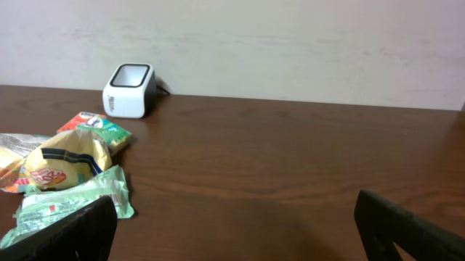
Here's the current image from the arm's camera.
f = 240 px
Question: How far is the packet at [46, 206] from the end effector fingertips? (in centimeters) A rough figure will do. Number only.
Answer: 27

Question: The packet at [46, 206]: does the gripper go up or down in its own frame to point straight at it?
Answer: down

